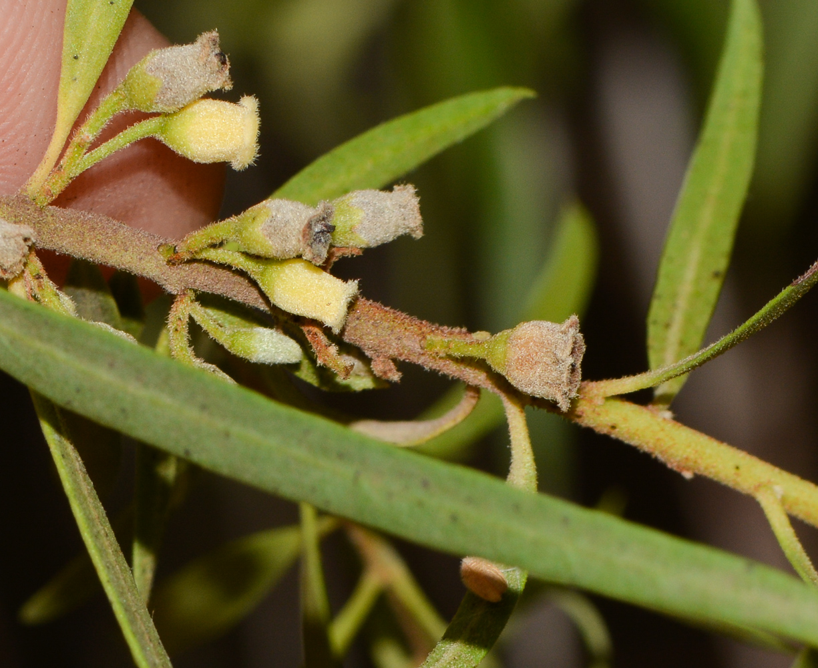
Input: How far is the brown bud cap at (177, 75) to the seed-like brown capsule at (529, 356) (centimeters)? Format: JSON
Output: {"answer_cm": 2.7}
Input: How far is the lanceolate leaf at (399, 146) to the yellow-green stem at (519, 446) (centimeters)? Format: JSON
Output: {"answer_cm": 2.8}
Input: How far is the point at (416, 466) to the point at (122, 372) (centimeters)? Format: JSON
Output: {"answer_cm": 1.5}
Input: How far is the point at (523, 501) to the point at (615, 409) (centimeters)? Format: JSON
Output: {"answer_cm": 2.1}
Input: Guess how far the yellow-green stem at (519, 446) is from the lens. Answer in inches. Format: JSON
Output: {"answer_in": 2.9}
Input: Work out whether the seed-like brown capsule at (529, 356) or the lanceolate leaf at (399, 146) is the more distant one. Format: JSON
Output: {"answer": "lanceolate leaf"}
